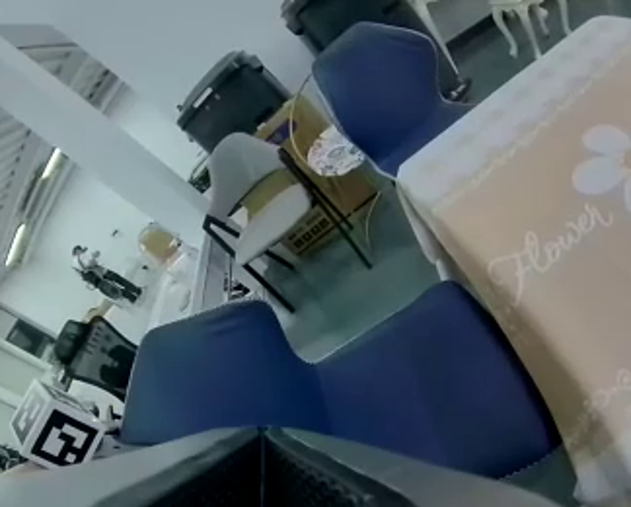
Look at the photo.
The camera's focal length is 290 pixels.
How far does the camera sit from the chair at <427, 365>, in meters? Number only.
0.527

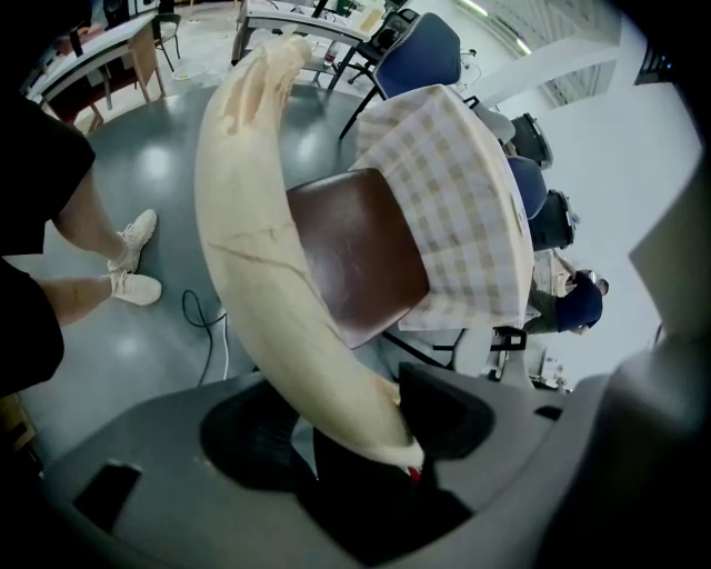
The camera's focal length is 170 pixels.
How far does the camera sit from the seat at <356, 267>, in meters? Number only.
0.362

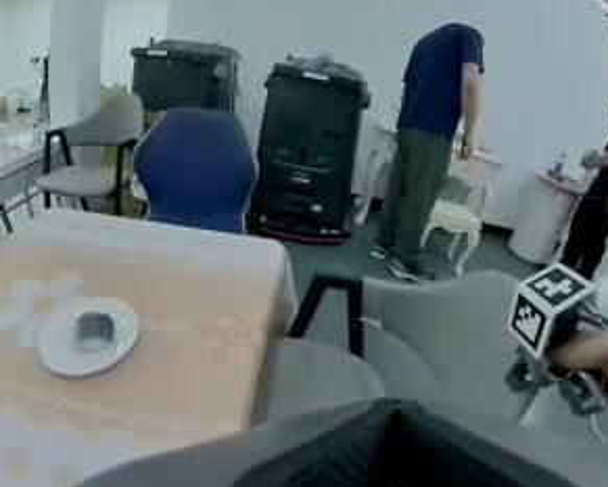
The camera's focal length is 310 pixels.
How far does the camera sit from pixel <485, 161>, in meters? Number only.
1.965

